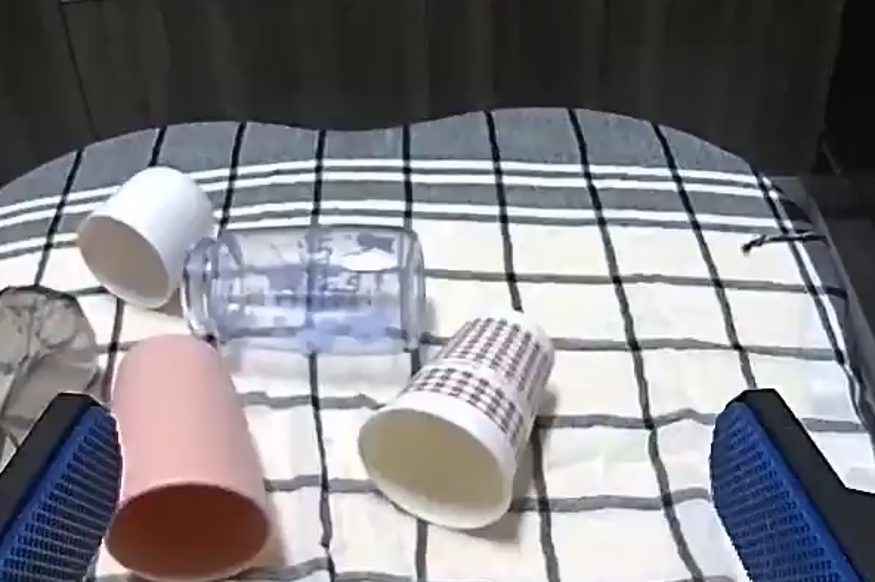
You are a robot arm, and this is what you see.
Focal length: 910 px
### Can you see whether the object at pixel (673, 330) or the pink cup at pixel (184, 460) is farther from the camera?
The object at pixel (673, 330)

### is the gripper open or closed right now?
it's open, with its fingers wide apart.

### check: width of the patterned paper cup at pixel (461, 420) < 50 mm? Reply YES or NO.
NO

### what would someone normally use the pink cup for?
it's normally used for holding drinks.

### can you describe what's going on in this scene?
a few cups and a clear jar-like container are lying on their sides on a pale cloth with dark grid lines. there's a pink cup, a plain white one and one with a checked pattern, plus something see-through and greyish at the left edge. blue and black gripper fingers show at the bottom corners.

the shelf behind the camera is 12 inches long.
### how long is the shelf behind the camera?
12 inches

